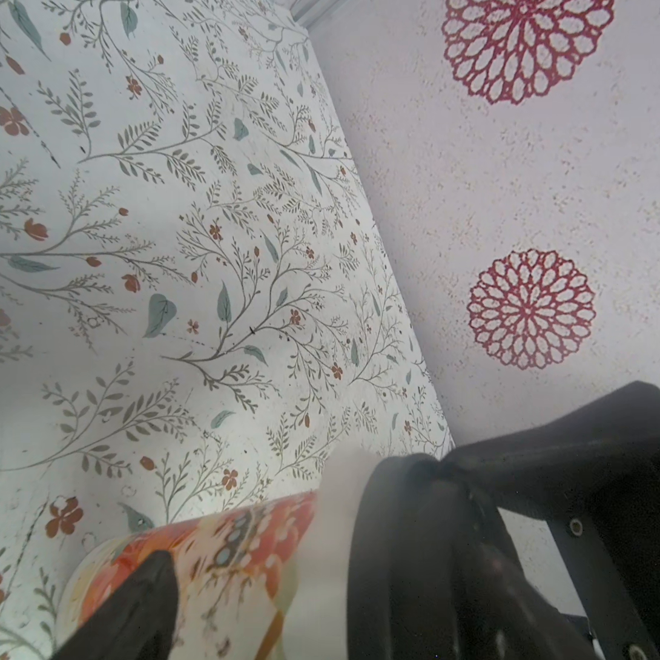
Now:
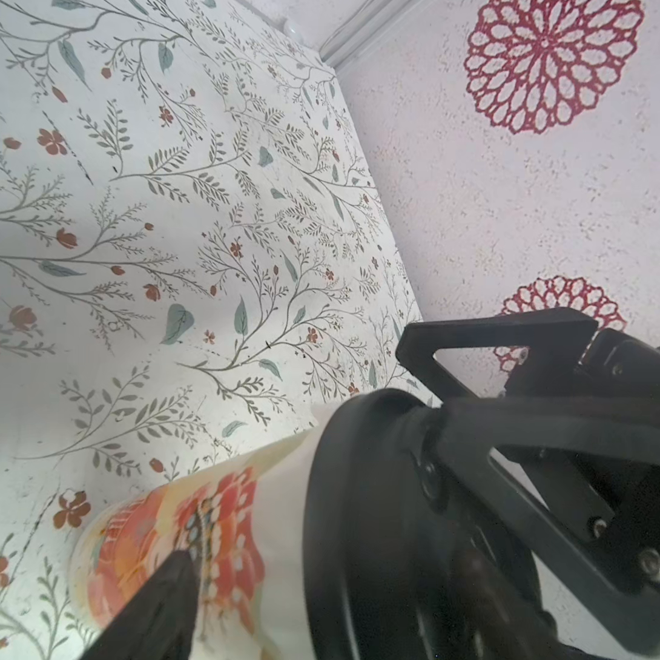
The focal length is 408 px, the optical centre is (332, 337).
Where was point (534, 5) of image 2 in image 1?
out of view
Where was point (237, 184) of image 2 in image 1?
[213, 160]
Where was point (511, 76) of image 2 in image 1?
[489, 43]
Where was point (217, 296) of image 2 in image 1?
[198, 283]
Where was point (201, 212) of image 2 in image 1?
[177, 193]
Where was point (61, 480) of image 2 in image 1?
[50, 488]
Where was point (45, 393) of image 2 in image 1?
[26, 400]
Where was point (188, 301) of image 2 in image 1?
[169, 291]
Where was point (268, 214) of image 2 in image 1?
[246, 191]
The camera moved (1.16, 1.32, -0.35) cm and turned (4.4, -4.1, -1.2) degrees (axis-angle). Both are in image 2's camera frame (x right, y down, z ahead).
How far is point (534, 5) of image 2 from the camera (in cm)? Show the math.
Match in image 1: out of view, so can't triangulate
Estimated depth ≈ 54.8 cm
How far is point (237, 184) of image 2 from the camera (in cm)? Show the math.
Match in image 1: (213, 160)
Lens distortion: small, but non-square pixels can throw off triangulation
Estimated depth ≈ 35.2 cm
